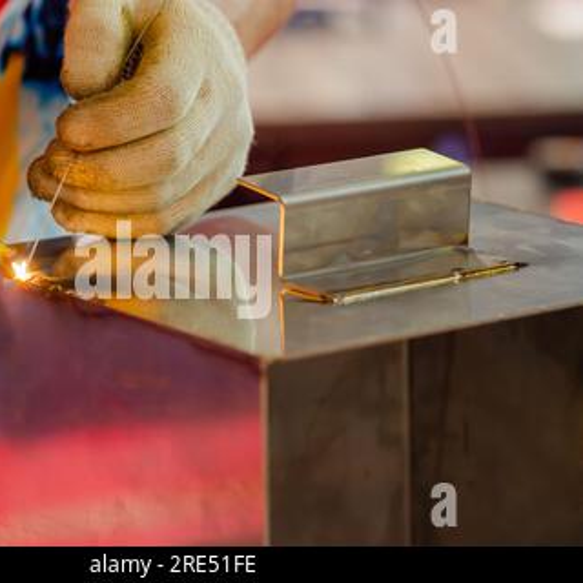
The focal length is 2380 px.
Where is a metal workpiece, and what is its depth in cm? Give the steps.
Position in the image: (376, 226)
Endpoints: (241, 183), (518, 266)
Size in the image = sqrt((518 - 241)^2 + (266 - 183)^2) = 289 px
Actual size ≈ 12.9 cm
Distance from the camera = focal length * actual size / size in the image = 2380 * 12.9 / 289 = 106.2 cm
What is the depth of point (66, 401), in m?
1.017
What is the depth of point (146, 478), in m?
0.984
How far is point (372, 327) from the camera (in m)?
0.968
